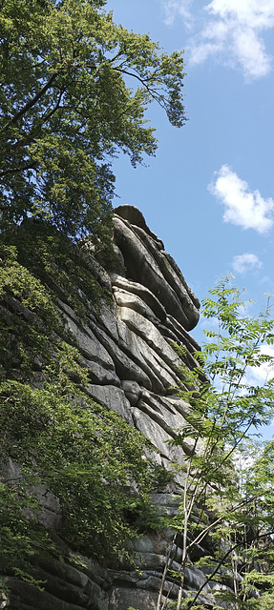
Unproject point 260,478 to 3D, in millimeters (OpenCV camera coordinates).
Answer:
(2187, 3094, 8430)

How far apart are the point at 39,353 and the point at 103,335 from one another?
585 cm

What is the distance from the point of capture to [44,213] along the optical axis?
14.4 m

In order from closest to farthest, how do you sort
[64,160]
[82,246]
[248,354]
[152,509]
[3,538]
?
1. [3,538]
2. [248,354]
3. [152,509]
4. [64,160]
5. [82,246]

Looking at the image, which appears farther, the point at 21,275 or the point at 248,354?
the point at 21,275

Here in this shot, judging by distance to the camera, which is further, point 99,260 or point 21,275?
point 99,260

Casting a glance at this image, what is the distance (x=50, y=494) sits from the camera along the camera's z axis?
386 inches

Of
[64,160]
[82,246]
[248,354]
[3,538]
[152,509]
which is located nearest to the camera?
[3,538]

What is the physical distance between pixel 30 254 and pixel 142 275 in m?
10.6

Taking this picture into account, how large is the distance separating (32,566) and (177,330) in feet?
59.6

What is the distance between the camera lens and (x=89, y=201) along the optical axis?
15234mm

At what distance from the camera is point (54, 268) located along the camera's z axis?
46.9ft

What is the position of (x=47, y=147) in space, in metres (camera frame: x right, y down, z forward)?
(-2.62, -4.62, 13.87)

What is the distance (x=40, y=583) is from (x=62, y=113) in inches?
604

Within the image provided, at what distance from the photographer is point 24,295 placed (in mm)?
11766

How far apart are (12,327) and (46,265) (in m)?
3.77

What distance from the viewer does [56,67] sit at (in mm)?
14797

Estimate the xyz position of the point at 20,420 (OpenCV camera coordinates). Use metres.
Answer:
(-2.06, 2.05, 8.39)

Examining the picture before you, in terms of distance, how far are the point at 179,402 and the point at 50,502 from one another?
11.3 metres

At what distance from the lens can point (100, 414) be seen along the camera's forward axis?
10.8m

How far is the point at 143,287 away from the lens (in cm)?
2239

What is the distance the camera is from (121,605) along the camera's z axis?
10.2m
